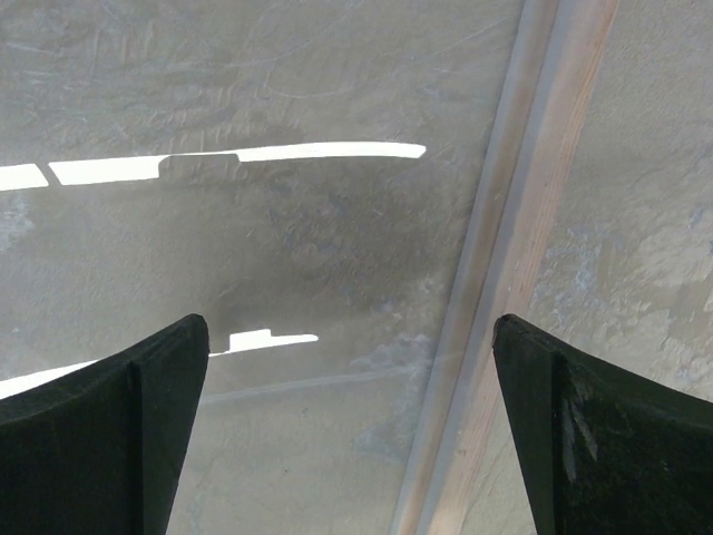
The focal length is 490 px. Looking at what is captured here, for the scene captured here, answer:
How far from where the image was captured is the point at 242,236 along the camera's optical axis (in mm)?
157

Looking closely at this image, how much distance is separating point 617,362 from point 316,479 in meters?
0.138

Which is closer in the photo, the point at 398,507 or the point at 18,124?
the point at 18,124

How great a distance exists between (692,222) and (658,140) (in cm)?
4.0

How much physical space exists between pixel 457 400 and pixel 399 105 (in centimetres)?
11.7

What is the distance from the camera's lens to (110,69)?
13.5 centimetres

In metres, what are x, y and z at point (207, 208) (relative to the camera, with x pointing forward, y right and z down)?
(0.152, -0.047, -0.018)

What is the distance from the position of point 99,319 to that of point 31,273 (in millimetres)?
24

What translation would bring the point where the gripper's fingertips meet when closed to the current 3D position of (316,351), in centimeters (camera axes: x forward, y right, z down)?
(2.6, -1.2, 1.3)

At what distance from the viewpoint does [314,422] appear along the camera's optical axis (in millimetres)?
184

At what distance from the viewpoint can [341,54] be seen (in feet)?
0.484

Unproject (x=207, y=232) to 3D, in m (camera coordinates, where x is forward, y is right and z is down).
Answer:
(0.154, -0.047, -0.011)

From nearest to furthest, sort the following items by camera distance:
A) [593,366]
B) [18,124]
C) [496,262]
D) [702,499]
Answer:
[702,499] < [593,366] < [18,124] < [496,262]

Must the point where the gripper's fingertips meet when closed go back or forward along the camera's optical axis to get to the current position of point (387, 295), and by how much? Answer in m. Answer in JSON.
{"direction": "forward", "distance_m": 0.026}

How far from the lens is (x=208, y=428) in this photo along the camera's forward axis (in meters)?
0.174

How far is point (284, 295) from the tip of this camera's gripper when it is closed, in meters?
0.029

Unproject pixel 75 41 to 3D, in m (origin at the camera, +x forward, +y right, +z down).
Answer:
(0.131, -0.077, -0.061)

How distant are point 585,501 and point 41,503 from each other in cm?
9.3

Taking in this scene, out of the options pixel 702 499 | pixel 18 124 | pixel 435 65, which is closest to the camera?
pixel 702 499

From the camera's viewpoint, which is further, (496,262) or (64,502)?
(496,262)

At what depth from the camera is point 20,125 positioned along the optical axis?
13.4 cm

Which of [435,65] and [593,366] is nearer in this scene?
[593,366]

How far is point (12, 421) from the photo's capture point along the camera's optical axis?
0.067 meters

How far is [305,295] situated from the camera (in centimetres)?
16.8

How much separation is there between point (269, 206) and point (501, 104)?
0.085 metres

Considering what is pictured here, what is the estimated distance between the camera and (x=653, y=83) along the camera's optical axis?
174 millimetres

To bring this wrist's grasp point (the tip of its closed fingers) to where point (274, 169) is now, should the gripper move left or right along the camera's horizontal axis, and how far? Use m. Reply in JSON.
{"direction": "left", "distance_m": 0.024}
